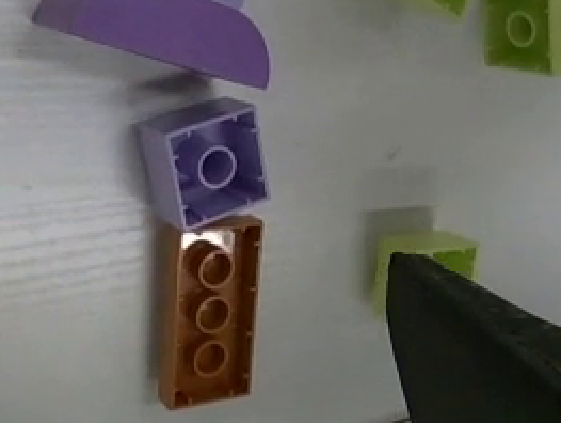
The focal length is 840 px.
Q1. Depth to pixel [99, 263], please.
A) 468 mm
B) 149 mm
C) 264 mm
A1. C) 264 mm

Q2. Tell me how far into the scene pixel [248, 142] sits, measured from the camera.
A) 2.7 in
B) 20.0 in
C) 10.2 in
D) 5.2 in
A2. C) 10.2 in

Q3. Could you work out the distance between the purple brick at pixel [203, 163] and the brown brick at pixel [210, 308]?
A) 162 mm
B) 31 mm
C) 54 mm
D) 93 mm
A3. C) 54 mm

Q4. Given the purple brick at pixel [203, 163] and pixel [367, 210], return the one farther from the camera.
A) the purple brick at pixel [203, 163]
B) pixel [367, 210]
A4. B) pixel [367, 210]

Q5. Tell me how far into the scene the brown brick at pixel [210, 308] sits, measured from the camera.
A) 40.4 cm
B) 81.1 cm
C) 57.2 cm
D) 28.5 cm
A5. D) 28.5 cm

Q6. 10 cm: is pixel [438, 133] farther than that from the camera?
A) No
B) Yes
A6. B) Yes

